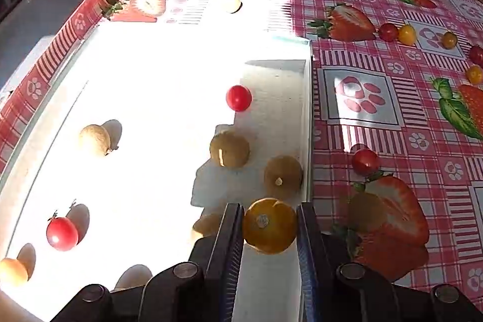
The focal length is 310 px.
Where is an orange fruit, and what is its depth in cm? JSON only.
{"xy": [271, 220], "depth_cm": 10.8}
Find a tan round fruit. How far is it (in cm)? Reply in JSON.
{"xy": [229, 150], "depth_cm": 20.1}
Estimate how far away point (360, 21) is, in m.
0.348
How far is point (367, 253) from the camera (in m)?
0.185
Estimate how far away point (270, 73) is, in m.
0.275
